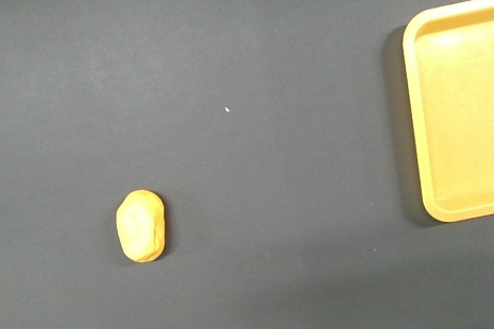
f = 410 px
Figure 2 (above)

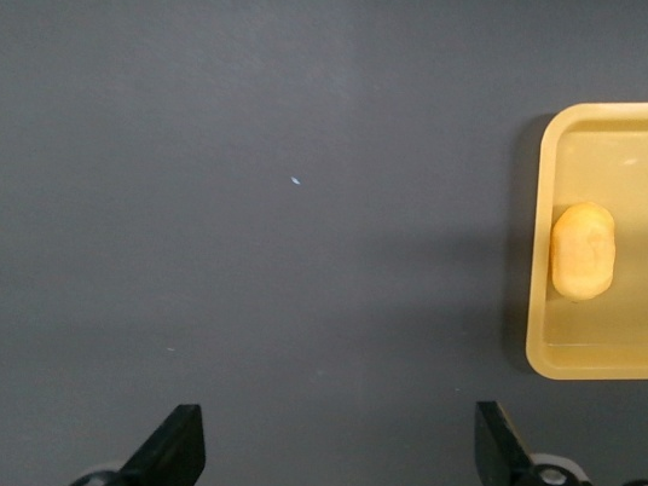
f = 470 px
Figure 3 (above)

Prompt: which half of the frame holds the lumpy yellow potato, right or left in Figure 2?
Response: left

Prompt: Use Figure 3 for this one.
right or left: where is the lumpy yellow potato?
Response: right

